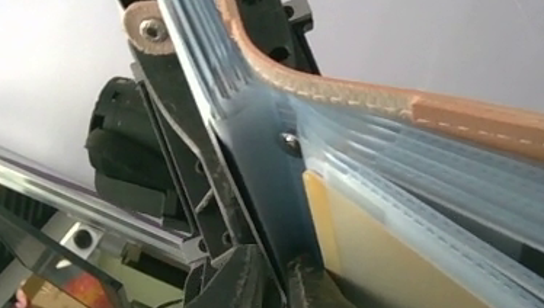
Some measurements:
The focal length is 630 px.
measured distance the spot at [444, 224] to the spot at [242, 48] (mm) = 58
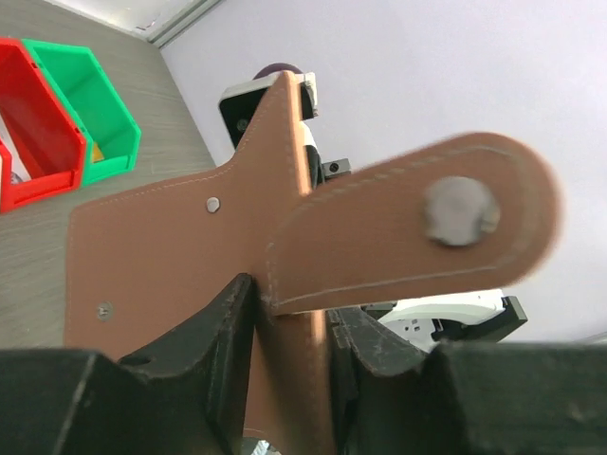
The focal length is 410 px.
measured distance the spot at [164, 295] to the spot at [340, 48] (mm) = 820
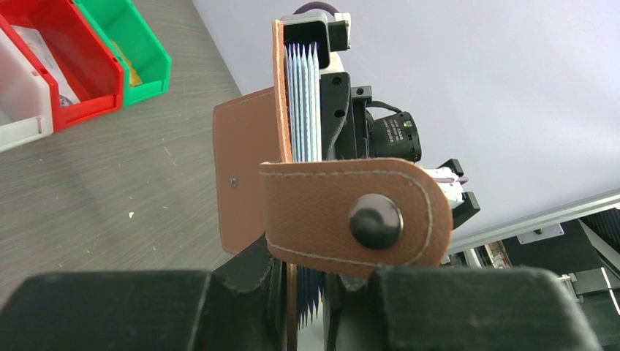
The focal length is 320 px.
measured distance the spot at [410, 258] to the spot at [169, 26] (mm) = 854
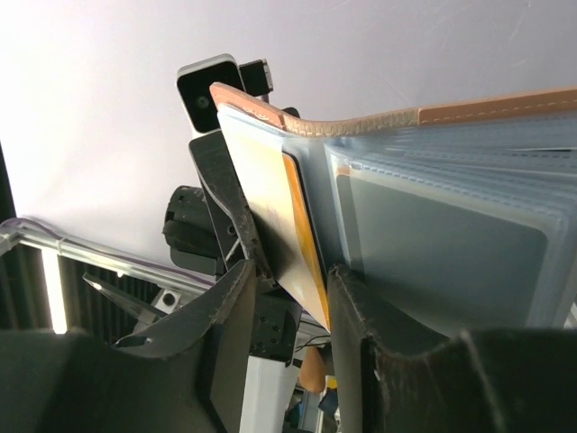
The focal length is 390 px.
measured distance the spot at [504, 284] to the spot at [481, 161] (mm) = 32
